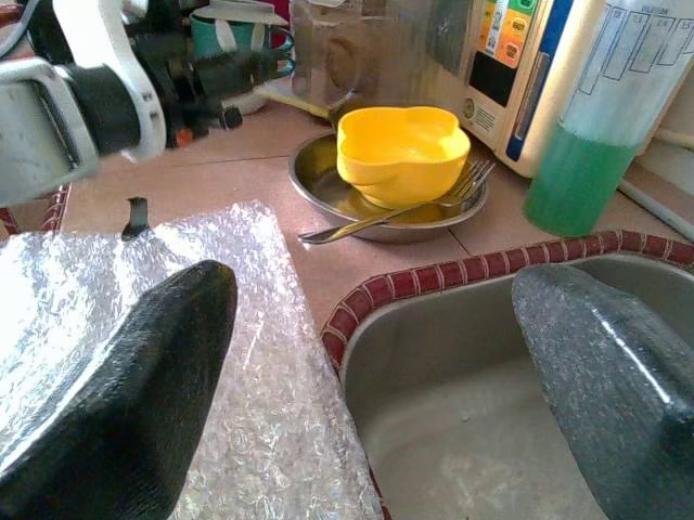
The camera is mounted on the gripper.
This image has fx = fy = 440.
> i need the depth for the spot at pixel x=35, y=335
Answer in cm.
23.4cm
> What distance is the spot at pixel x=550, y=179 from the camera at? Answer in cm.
34.2cm
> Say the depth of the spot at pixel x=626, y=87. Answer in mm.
280mm
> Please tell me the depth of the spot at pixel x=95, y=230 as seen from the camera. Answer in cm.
32.8cm
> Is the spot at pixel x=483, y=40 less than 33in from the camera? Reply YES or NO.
YES
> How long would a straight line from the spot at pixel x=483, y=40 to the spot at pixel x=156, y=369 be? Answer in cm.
42.8cm
